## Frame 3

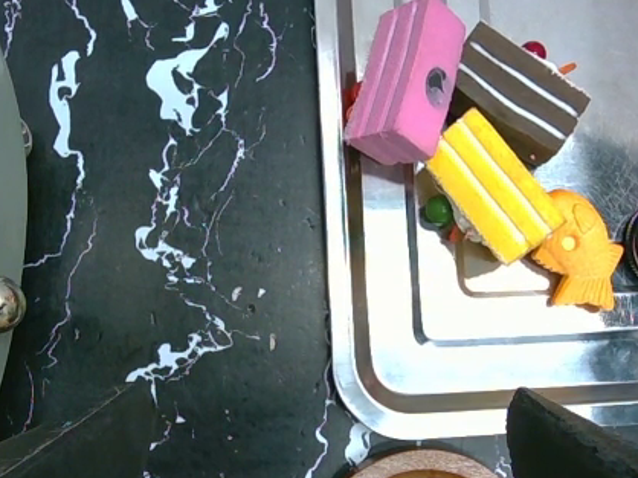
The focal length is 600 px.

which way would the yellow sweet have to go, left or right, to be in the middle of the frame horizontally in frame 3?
left
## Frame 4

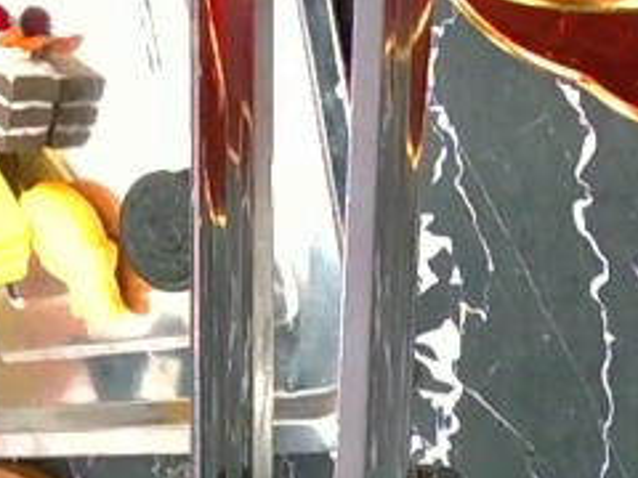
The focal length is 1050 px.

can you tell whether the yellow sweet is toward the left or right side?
left
